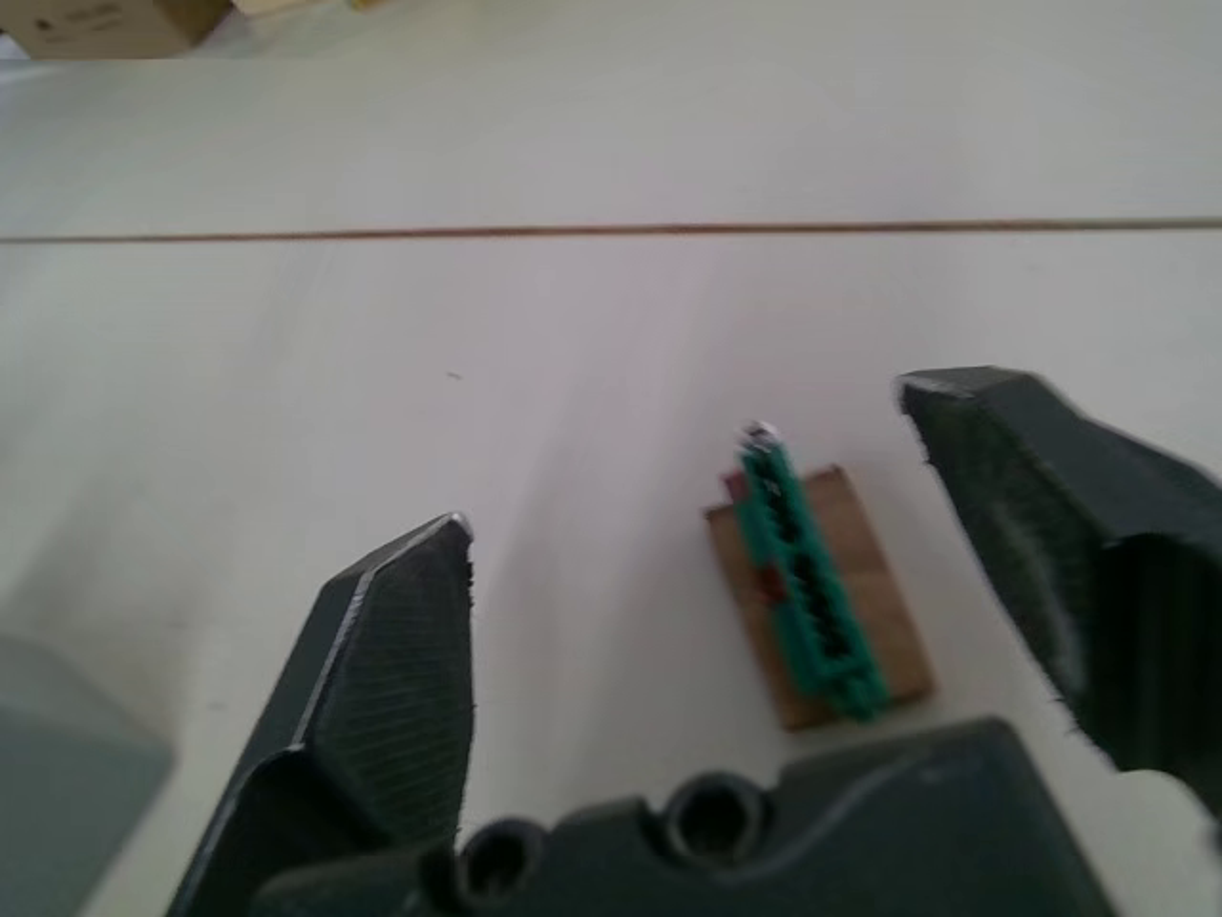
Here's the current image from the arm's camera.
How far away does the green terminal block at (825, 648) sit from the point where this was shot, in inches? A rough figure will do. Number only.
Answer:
4
